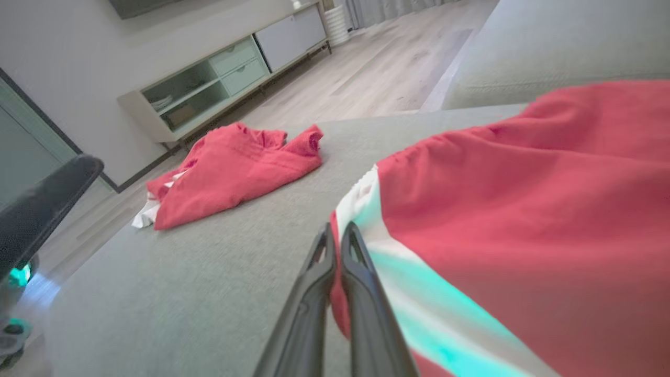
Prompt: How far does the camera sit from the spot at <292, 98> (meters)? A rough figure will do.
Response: As far as I can tell, the spot at <292, 98> is 2.0 m from the camera.

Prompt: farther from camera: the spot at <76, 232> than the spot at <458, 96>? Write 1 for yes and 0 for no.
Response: 1

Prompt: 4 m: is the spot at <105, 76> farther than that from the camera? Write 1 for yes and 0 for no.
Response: 0

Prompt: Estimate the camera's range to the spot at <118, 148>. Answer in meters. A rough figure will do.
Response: The depth of the spot at <118, 148> is 1.7 m.

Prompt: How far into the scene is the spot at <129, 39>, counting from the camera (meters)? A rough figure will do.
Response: The depth of the spot at <129, 39> is 1.7 m.

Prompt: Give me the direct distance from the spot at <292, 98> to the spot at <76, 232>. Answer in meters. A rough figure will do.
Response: Taking depth into account, the spot at <292, 98> and the spot at <76, 232> are 1.7 m apart.

